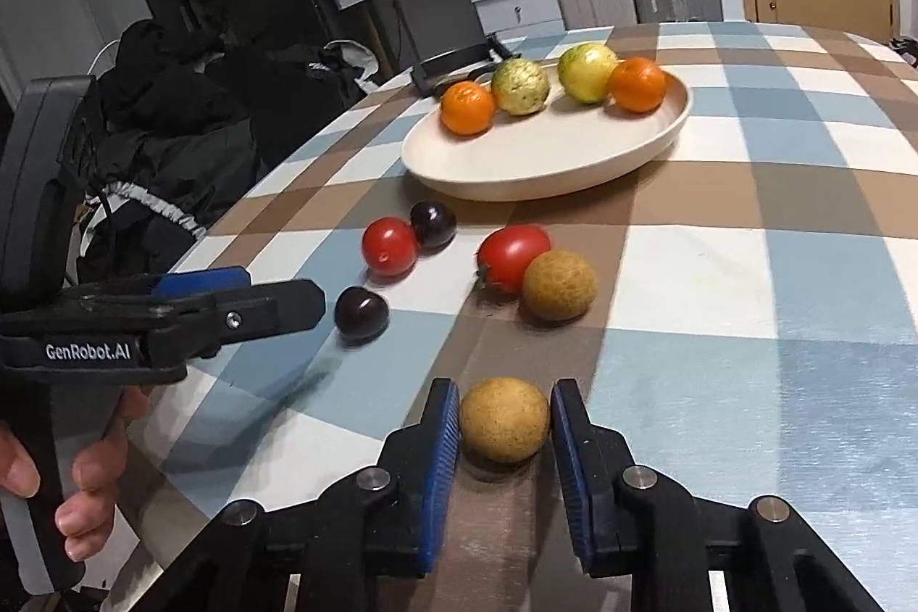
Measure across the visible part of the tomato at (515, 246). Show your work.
Actual span ≈ 3.2 cm
Edges: (487, 285), (531, 225)
Span in the image = sqrt((531 - 487)^2 + (285 - 225)^2) = 74 px
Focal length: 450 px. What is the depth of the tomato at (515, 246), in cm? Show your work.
Distance from the camera = focal length * actual span / span in the image = 450 * 3.2 / 74 = 19.5 cm
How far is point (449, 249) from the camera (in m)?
0.23
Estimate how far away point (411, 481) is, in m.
0.08
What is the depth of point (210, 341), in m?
0.11
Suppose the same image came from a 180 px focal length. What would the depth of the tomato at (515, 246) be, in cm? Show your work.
Distance from the camera = focal length * actual span / span in the image = 180 * 3.2 / 74 = 7.8 cm
